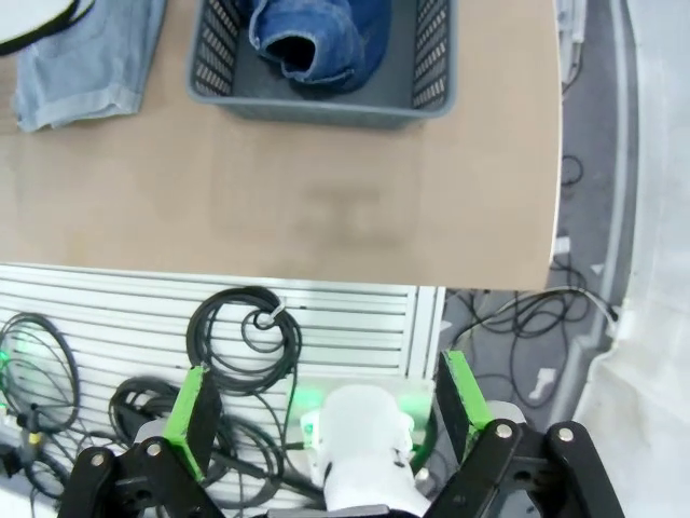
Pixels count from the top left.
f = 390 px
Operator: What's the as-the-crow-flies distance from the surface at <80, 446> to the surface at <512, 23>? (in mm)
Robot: 1036 mm
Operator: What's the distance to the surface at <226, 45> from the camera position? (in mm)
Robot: 350 mm
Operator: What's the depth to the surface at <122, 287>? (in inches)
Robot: 22.6 in
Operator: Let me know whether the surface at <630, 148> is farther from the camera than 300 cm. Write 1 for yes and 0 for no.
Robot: 0
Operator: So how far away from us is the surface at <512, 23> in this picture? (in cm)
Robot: 39.5 cm
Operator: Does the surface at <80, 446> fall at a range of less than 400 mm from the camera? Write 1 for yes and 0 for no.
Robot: 0
